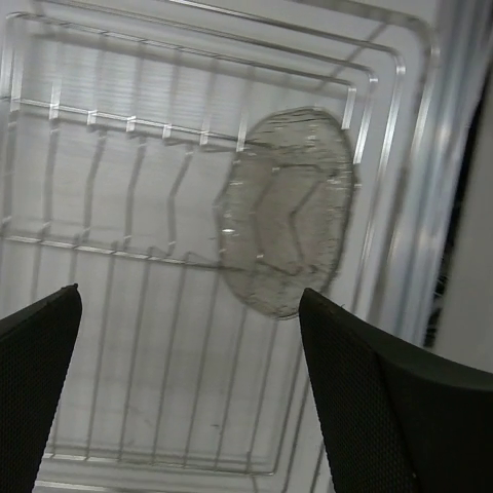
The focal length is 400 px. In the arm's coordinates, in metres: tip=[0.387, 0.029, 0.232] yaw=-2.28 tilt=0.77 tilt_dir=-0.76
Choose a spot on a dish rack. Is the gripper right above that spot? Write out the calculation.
Dish rack: at (85, 125)
Spot straight below the gripper: (186, 241)
Error right in the image: about -0.087 m
Error up in the image: about 0.100 m
Image right, in the arm's axes = (cos(yaw), sin(yaw)) = (cos(-2.28), sin(-2.28)) = (-0.651, -0.759)
Image up, in the arm's axes = (-sin(yaw), cos(yaw)) = (0.759, -0.651)
Move = error right * image right + error up * image up = -0.087 * (-0.651, -0.759) + 0.100 * (0.759, -0.651) = (0.133, 0.001) m
Target = tip + move = (0.387, 0.029) + (0.133, 0.001) = (0.520, 0.030) m
Distance to move = sqrt(0.133^2 + 0.001^2) = 0.133 m
Lined up (within 0.02 m)? 0.133 >= 0.02, so no
